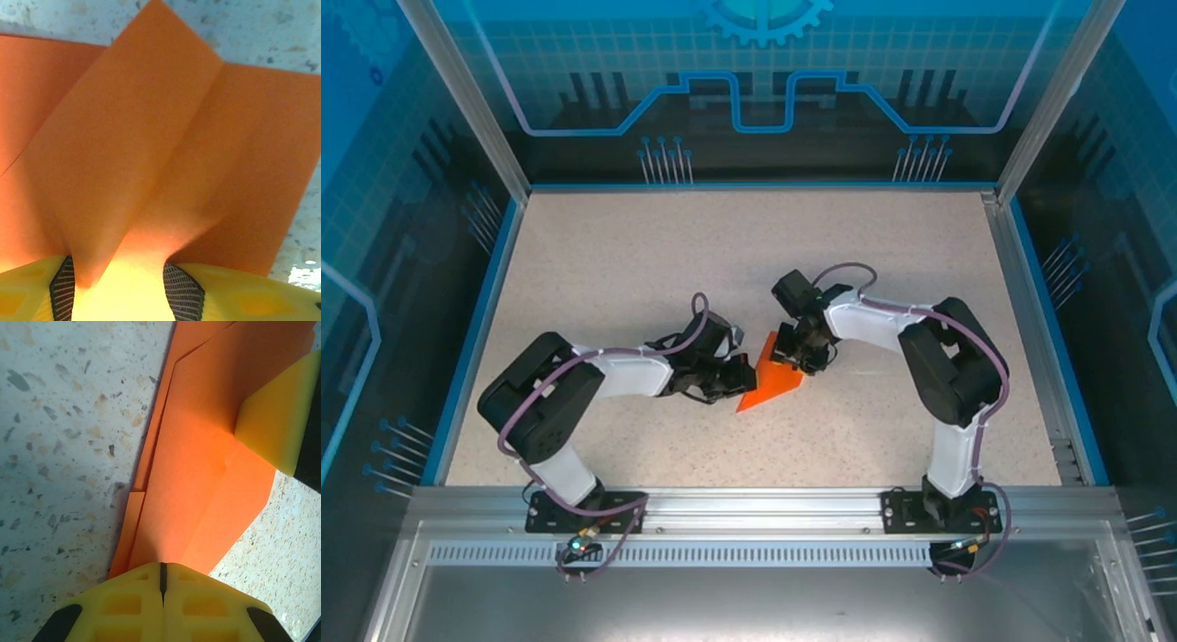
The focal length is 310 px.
How far do you have to raise or lower the gripper, in its own frame, to point straight at the sheet at x=130, y=142? Answer in cm.
=> 4.3 cm up
